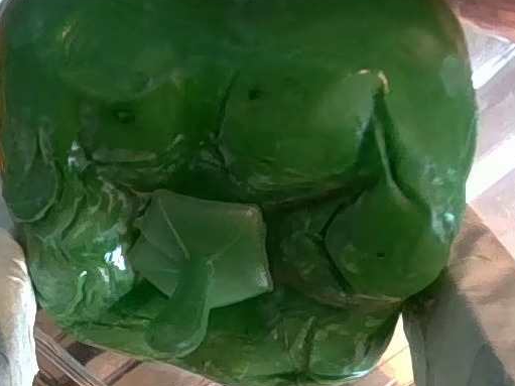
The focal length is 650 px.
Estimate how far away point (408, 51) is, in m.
0.078
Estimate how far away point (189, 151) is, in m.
0.085
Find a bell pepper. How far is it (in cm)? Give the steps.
Position in the image: (235, 145)
Endpoints: (0, 166), (472, 159)
Size in pixels = √((472 − 0)² + (166 − 159)²) = 472 px
Actual size ≈ 6.4 cm
Distance from the camera = focal length × actual size ÷ size in pixels = 650 × 6.4 ÷ 472 = 8.8 cm
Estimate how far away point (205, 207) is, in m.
0.089
